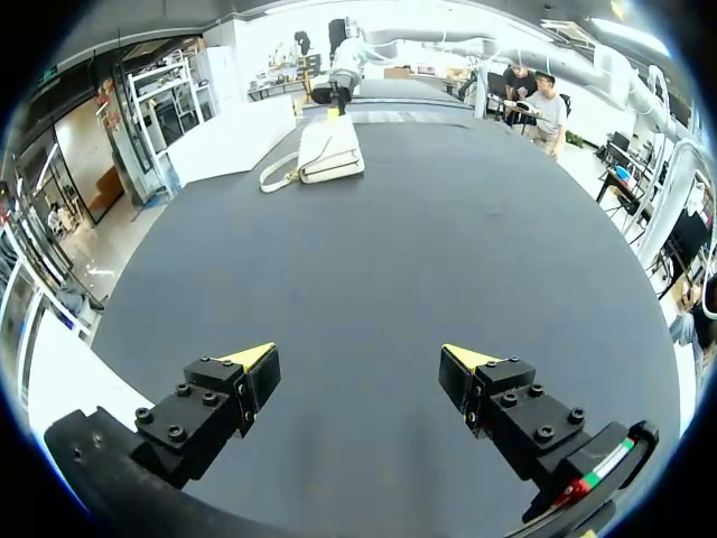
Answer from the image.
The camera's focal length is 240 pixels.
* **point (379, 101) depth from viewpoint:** 114.4 cm
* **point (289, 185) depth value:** 49.8 cm
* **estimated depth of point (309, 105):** 116.9 cm
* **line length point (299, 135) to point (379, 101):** 71.4 cm
